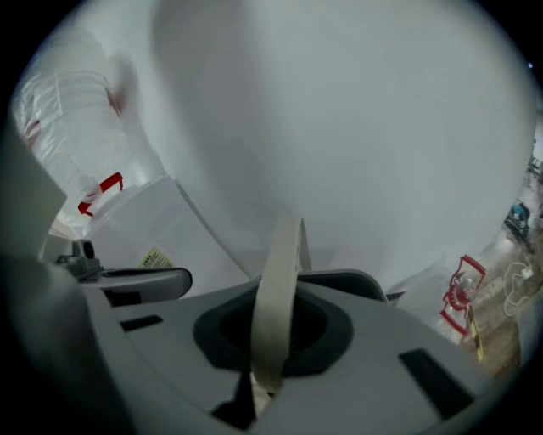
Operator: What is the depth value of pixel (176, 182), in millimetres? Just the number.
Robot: 249
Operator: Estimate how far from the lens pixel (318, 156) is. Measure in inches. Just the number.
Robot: 6.6
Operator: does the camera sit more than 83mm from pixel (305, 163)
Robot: yes
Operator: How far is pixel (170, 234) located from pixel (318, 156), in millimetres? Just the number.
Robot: 313
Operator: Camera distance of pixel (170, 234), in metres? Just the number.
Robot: 0.223
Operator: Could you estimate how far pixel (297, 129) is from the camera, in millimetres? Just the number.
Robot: 150
